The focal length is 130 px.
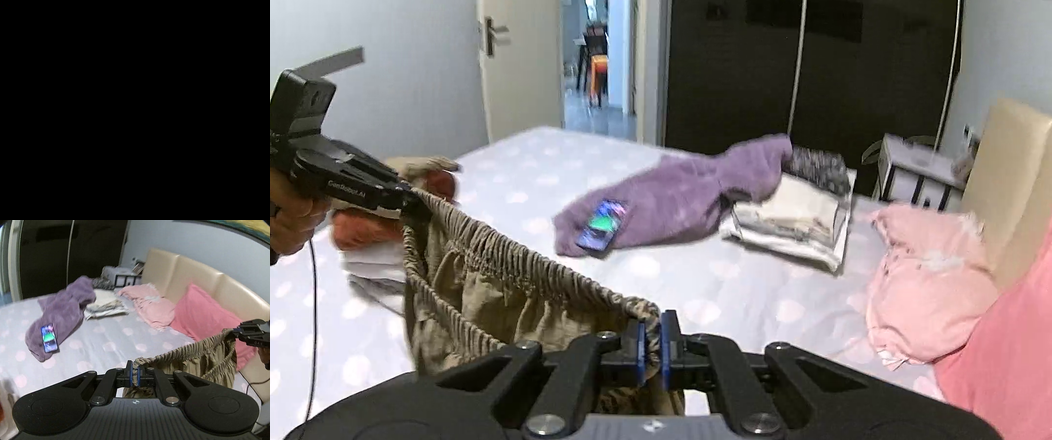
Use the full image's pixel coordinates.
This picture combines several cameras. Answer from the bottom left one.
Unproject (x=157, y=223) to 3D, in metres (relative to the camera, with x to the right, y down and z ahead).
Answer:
(0.272, -1.355, 1.139)

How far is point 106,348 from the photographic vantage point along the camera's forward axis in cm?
62.8

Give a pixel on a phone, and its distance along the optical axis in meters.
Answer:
[49, 337], 0.518 meters

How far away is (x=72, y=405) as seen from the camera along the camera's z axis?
4.9 cm

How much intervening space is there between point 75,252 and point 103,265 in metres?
0.580

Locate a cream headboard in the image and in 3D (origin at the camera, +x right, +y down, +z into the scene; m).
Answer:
(194, 270), at (0.475, -0.487, 0.866)

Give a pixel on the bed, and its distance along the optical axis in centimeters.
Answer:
[104, 345], 64.3 centimeters

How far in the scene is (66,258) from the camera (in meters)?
1.512

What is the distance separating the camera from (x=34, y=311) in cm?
71.3

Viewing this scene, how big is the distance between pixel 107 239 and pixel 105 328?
5.921ft

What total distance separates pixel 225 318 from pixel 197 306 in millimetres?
227

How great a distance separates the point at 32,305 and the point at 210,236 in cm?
162.8

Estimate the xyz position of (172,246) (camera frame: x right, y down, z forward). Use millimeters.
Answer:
(385, -896, 1090)

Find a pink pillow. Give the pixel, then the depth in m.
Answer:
(207, 315), 0.752 m

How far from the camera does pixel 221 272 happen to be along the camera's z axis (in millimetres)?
681

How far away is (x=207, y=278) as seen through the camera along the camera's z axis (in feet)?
2.561

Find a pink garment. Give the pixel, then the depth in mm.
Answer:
[151,306], 958 mm

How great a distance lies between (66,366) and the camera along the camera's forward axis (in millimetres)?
482

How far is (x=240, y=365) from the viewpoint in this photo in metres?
0.556

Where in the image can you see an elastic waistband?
[194, 355]

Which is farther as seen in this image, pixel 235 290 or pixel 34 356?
pixel 235 290

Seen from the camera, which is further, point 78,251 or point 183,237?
point 78,251

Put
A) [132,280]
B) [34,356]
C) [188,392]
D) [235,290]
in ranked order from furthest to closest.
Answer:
[132,280] → [235,290] → [34,356] → [188,392]
